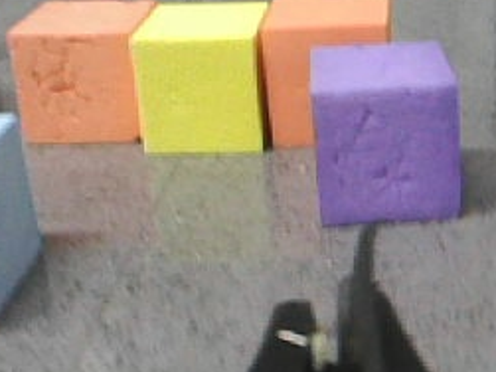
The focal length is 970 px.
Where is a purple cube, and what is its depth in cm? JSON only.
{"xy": [386, 97], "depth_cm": 38.0}
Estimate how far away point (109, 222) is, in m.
0.419
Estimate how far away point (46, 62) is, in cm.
48.7
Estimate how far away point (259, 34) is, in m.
0.469
